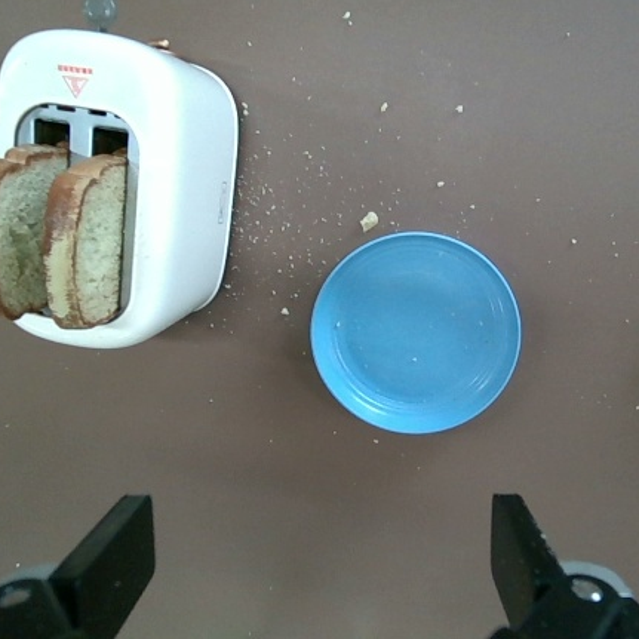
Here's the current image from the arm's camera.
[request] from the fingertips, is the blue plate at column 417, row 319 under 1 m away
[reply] Yep.
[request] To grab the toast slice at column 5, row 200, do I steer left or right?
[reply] Left.
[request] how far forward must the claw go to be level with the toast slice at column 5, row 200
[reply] 0.184 m.
